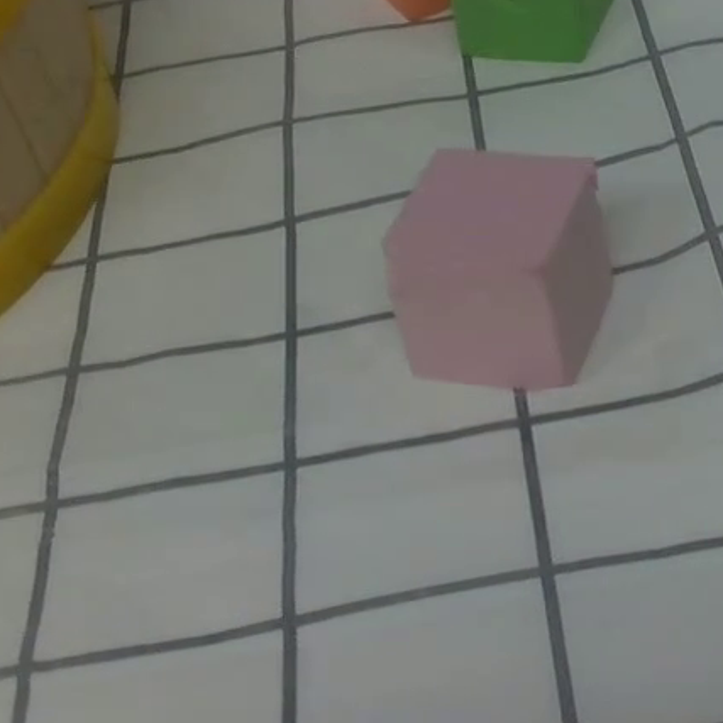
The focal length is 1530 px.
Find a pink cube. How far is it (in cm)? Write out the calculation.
Location: (498, 236)
Opposite edges: (488, 385), (506, 155)
Apparent size = sqrt((506 - 488)**2 + (385 - 155)**2) = 231 px
Actual size ~ 4.8 cm
Depth = focal length * actual size / apparent size = 1530 * 4.8 / 231 = 31.8 cm
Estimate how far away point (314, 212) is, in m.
0.371
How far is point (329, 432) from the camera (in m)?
0.316
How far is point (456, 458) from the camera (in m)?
0.306
